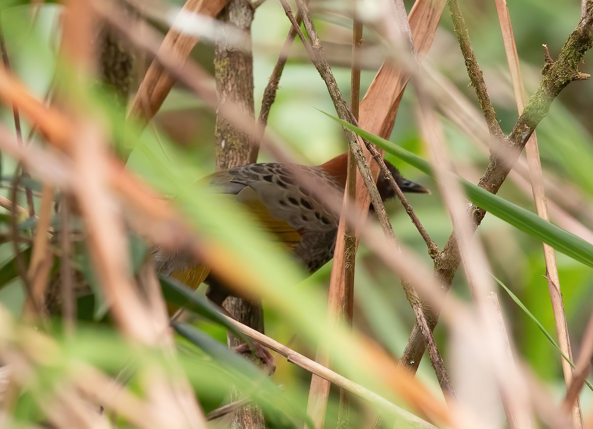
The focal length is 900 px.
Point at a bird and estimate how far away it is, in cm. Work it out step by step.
Location: (281, 215)
Opposite edges: (155, 267), (392, 165)
Size in pixels = sqrt((392 - 155)**2 + (267 - 165)**2) = 258 px
Actual size ~ 17.0 cm
Distance = focal length * actual size / size in pixels = 900 * 17.0 / 258 = 59.3 cm
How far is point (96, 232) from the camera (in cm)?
30.3
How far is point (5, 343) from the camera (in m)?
0.324
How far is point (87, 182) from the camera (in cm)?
30.6
